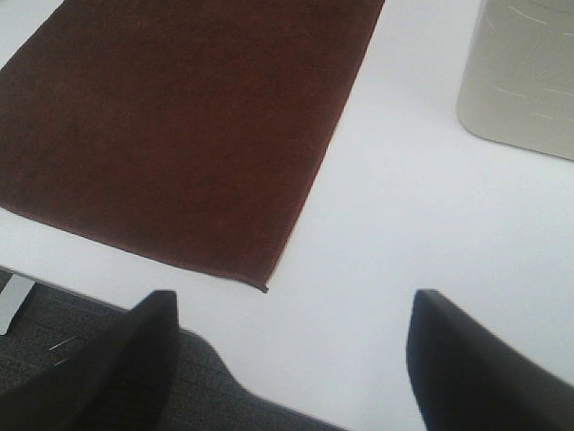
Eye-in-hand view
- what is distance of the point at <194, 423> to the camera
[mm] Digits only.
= 1092
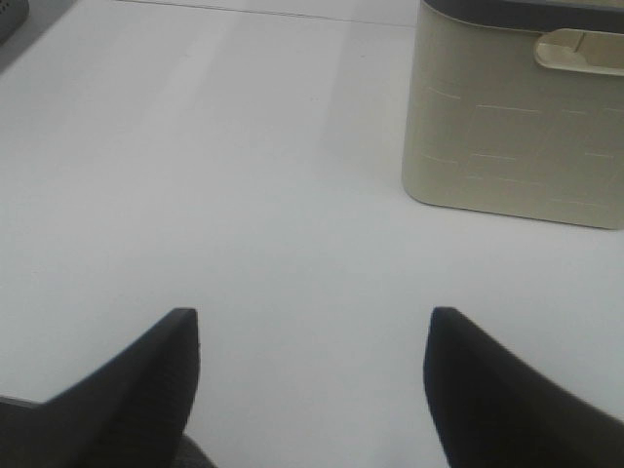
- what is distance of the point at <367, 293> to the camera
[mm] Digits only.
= 413
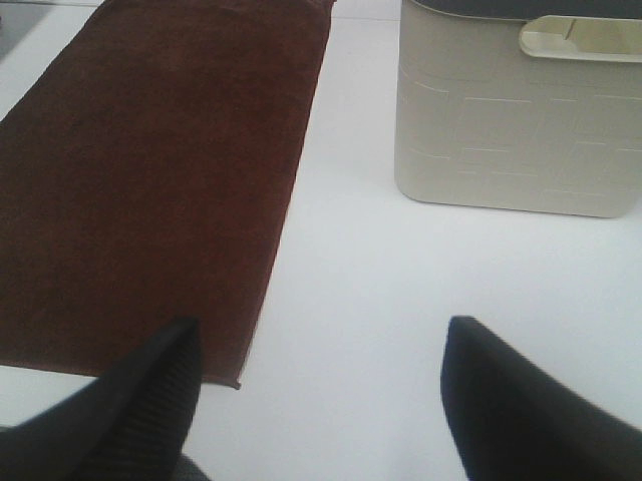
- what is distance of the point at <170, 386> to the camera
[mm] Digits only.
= 98
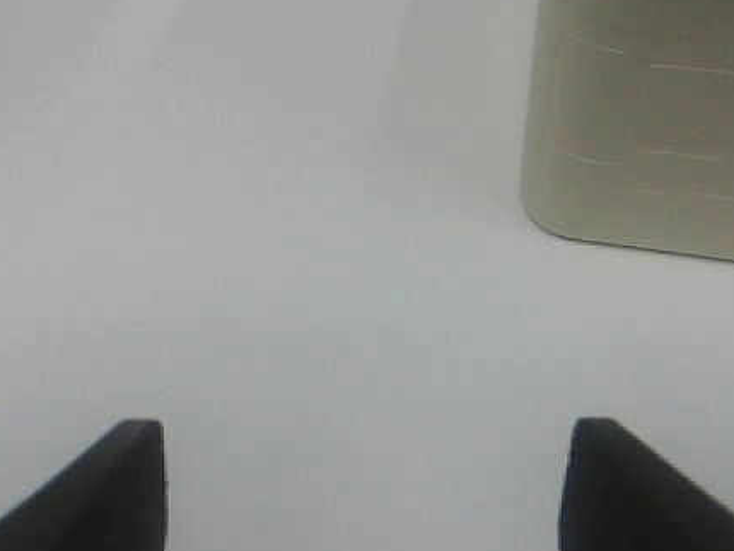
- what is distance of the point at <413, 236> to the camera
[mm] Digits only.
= 476
